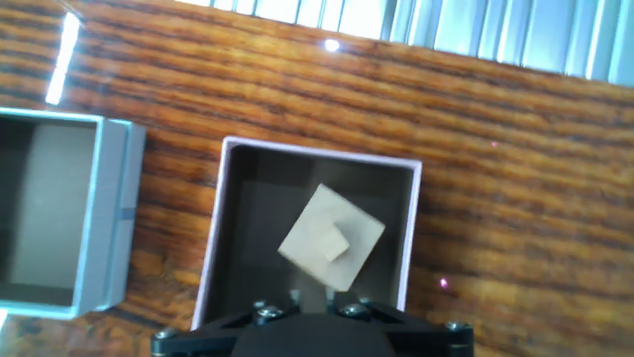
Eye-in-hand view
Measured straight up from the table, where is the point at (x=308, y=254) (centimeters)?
7.1 cm

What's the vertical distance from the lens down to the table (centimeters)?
39.7 cm

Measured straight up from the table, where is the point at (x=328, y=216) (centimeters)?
6.9 cm

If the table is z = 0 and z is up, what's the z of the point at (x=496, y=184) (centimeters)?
0.0 cm

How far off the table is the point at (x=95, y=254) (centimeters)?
6.0 cm

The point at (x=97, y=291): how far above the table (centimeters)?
4.7 cm

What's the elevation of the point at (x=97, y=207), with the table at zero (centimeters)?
6.5 cm

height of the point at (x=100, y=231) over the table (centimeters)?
5.6 cm

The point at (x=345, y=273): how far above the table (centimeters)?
7.0 cm

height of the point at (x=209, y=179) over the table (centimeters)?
0.0 cm

